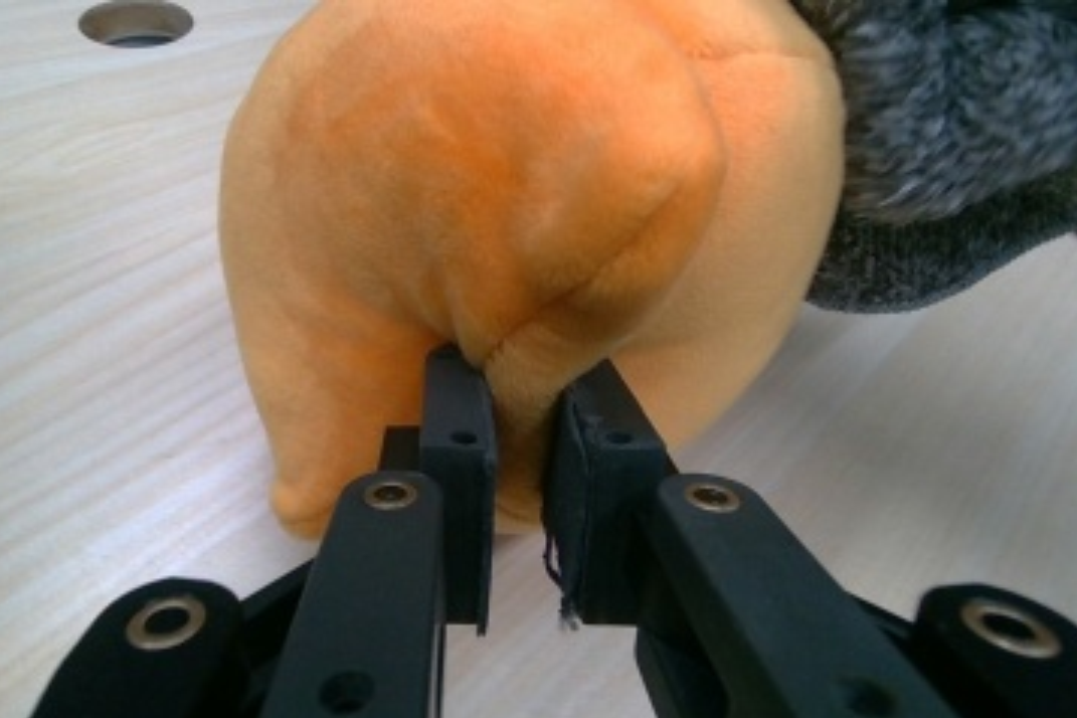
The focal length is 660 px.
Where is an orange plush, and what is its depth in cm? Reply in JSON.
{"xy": [532, 173], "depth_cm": 9.3}
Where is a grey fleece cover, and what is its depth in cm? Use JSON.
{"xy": [969, 70], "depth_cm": 10.9}
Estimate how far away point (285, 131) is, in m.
0.09
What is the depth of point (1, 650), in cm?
13.4
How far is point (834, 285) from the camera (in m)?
0.15
